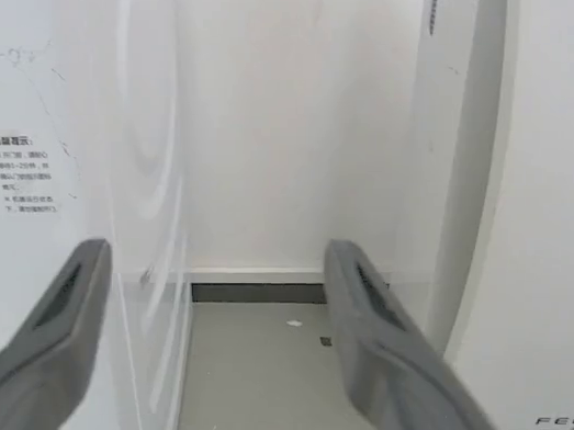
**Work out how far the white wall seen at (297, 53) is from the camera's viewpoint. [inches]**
approximately 30.5 inches

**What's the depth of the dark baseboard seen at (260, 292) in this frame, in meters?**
approximately 0.976 meters

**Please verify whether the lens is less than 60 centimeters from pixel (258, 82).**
no

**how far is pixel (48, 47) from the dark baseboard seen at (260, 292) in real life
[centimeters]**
approximately 75.6 centimeters

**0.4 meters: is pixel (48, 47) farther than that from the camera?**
no

